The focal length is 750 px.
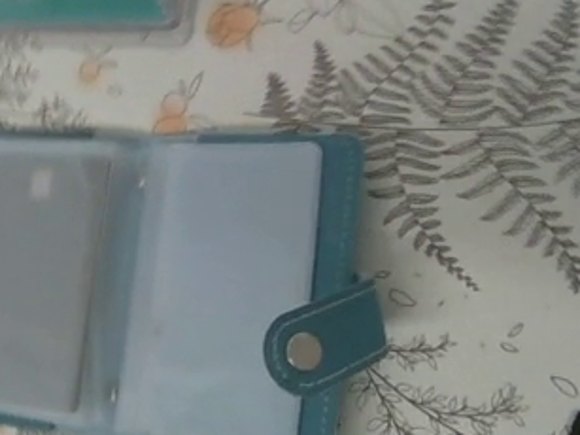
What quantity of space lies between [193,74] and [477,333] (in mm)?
130

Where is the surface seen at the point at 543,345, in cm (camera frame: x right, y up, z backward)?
(7.3, -3.7, -22.1)

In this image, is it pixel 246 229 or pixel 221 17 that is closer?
pixel 246 229

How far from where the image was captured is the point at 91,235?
0.831ft

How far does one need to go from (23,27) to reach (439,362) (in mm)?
192

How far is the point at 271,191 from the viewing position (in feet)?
0.774

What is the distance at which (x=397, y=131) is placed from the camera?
243mm

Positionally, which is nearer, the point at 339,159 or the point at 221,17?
the point at 339,159

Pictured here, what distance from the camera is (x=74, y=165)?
258 mm

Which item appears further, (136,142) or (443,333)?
(136,142)

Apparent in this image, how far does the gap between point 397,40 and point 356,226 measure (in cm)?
6.7

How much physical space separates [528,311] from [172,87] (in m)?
0.141

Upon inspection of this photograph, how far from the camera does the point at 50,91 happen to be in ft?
0.918

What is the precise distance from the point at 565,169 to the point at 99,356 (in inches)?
6.26

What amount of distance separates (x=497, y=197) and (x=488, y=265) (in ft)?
0.069

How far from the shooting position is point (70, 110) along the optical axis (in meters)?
0.276

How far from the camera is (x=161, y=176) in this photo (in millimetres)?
253

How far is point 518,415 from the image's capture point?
0.722 feet

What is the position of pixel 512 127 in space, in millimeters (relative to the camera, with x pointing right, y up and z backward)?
(69, 28, -234)

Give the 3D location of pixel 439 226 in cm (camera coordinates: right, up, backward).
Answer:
(4.6, -0.2, -23.4)

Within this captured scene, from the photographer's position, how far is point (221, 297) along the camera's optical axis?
0.771 ft
